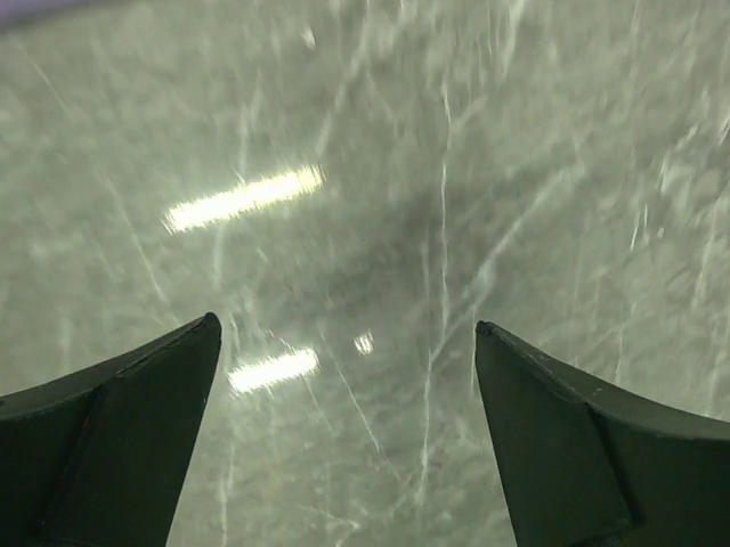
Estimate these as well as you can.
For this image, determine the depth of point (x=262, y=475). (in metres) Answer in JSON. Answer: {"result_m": 0.298}
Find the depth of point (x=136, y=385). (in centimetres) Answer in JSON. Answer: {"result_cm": 9.6}
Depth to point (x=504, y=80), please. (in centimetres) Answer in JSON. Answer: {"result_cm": 27.2}
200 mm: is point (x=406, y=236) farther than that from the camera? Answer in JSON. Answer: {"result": true}
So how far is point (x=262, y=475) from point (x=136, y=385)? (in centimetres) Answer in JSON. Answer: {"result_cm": 23.1}
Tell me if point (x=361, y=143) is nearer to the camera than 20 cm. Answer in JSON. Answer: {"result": false}
